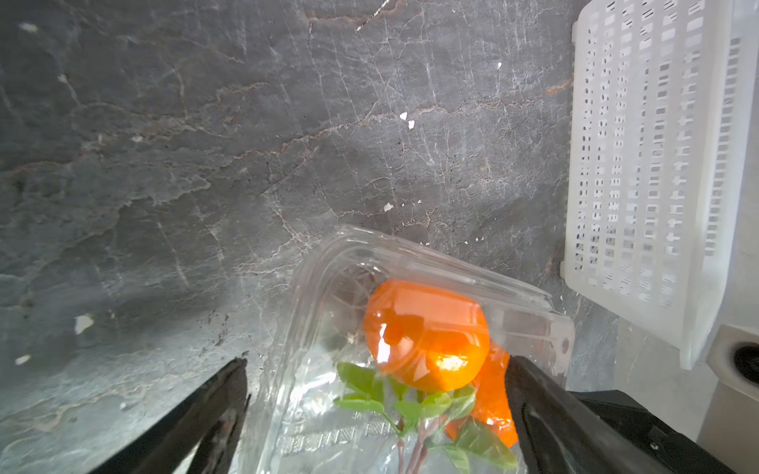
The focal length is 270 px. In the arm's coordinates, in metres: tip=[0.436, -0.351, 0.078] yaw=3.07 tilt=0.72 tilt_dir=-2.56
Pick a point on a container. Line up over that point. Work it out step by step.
Container: at (304, 435)
Where the gripper would land: (316, 321)
Gap right in the image ≈ -0.007 m
Gap up in the image ≈ -0.057 m
Image right, in the arm's axes = (cos(yaw), sin(yaw)) = (cos(3.07), sin(3.07)) = (-0.997, 0.072)
Image up, in the arm's axes = (-sin(yaw), cos(yaw)) = (-0.072, -0.997)
Move = gap right × image right + gap up × image up = -0.007 × (-0.997, 0.072) + (-0.057) × (-0.072, -0.997) = (0.011, 0.056) m
Goal = tip + move = (0.436, -0.351) + (0.011, 0.056) = (0.447, -0.295) m
Distance to move = √(0.011² + 0.056²) = 0.057 m
Lined up already (within 0.02 m)? 0.057 ≥ 0.02, so no
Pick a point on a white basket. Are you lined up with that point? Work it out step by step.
White basket: at (665, 56)
Where the gripper would land: (316, 321)
Gap right in the image ≈ 0.248 m
Gap up in the image ≈ 0.165 m
Image right, in the arm's axes = (cos(yaw), sin(yaw)) = (cos(3.07), sin(3.07)) = (-0.997, 0.072)
Image up, in the arm's axes = (-sin(yaw), cos(yaw)) = (-0.072, -0.997)
Move = gap right × image right + gap up × image up = 0.248 × (-0.997, 0.072) + 0.165 × (-0.072, -0.997) = (-0.259, -0.147) m
Goal = tip + move = (0.436, -0.351) + (-0.259, -0.147) = (0.177, -0.498) m
Distance to move = √((-0.259)² + (-0.147)²) = 0.298 m
Lined up (within 0.02 m)? 0.298 ≥ 0.02, so no
